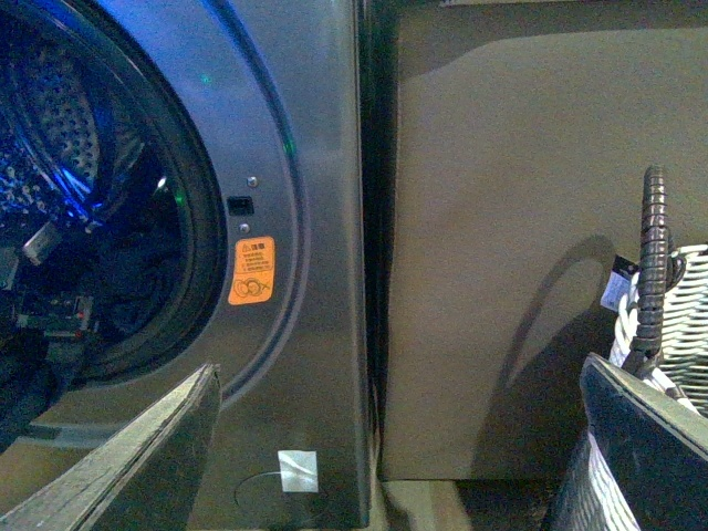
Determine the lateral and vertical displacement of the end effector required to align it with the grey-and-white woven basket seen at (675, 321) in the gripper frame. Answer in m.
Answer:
right by 0.250, then down by 0.142
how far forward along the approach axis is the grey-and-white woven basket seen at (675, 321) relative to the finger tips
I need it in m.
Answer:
0.210
